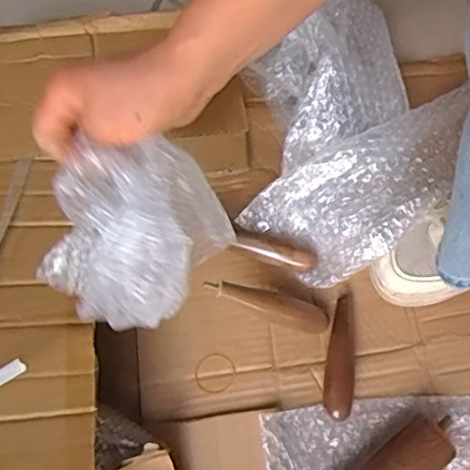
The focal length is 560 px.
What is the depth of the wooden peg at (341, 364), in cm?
55.6
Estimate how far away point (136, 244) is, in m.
0.320
